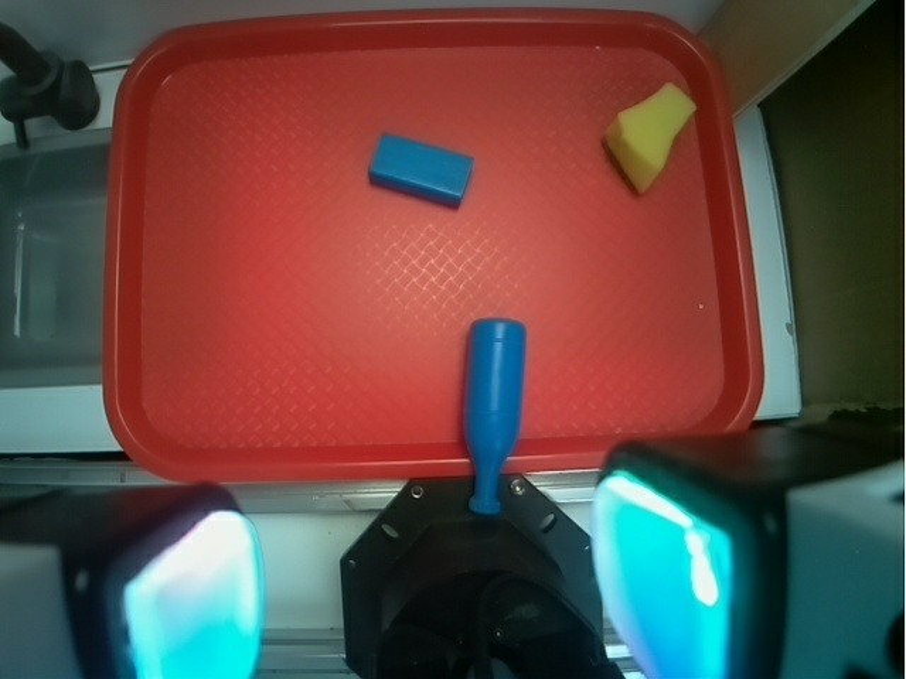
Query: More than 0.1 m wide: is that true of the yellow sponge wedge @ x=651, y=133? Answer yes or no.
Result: No.
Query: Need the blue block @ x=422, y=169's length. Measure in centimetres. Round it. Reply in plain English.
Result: The maximum extent of the blue block @ x=422, y=169 is roughly 6 cm.
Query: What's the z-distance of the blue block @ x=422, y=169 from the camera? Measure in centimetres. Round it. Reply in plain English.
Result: Seen from the camera, the blue block @ x=422, y=169 lies at a depth of 29 cm.
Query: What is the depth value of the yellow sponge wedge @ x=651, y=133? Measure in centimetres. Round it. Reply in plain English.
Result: The distance from the camera to the yellow sponge wedge @ x=651, y=133 is 28 cm.
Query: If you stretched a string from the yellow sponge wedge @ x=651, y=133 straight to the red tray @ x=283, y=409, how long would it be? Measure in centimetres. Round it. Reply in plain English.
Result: Measured in 3D, the distance from the yellow sponge wedge @ x=651, y=133 to the red tray @ x=283, y=409 is 28 cm.
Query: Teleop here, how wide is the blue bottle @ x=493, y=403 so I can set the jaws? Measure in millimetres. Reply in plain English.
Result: The blue bottle @ x=493, y=403 is approximately 32 mm in width.
